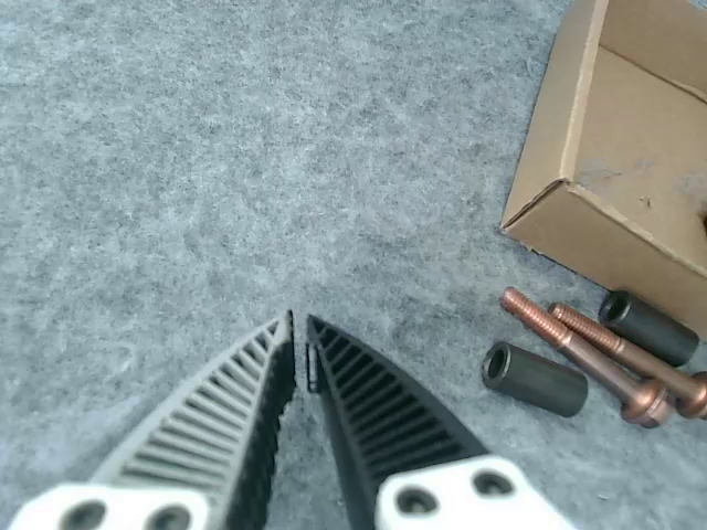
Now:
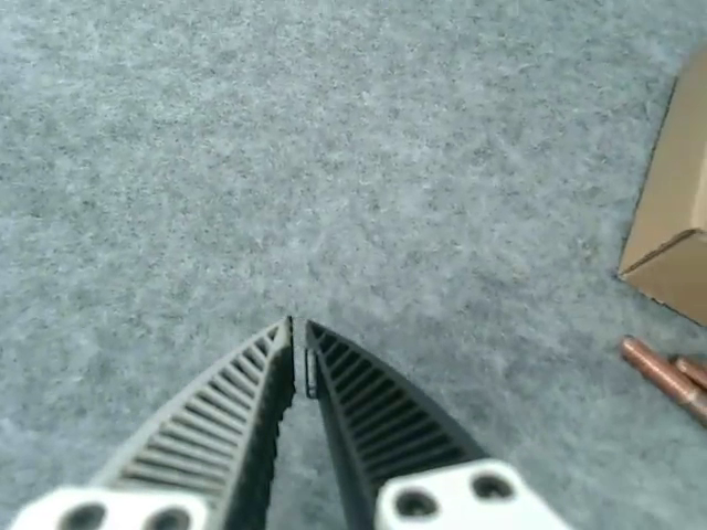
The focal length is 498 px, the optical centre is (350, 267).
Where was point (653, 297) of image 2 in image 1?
[533, 248]
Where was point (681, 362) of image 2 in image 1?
[557, 309]
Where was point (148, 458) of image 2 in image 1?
on the gripper
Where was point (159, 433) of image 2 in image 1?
on the gripper
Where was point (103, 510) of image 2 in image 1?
on the gripper
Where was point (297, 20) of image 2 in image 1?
out of view
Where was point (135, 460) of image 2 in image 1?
on the gripper
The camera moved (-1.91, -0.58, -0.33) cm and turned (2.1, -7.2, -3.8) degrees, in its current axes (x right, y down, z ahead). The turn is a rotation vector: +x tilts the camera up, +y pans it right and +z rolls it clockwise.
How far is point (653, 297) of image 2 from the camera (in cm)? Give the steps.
Same point in image 1: (533, 248)
Lens distortion: small
Corrected for the turn = (533, 248) rotated by (-2.1, 7.2, 3.8) degrees = (608, 281)
Disparity in x = 608 - 653 = -45 px
Pixels from centre = 608 - 350 = 258 px
Depth = (focal length · move right - pixels from centre · move ahead) / disparity = (498 · (-1.91) - 258 · (-0.33)) / (-45) = (-951.18 - (-85.14)) / (-45) = -866.04 / (-45) = 19.2 cm
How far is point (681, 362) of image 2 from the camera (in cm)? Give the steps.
Same point in image 1: (557, 309)
Lens distortion: small
Corrected for the turn = (557, 309) rotated by (-2.1, 7.2, 3.8) degrees = (632, 347)
Disparity in x = 632 - 681 = -49 px
Pixels from centre = 632 - 350 = 282 px
Depth = (focal length · move right - pixels from centre · move ahead) / disparity = (498 · (-1.91) - 282 · (-0.33)) / (-49) = (-951.18 - (-93.06)) / (-49) = -858.12 / (-49) = 17.5 cm
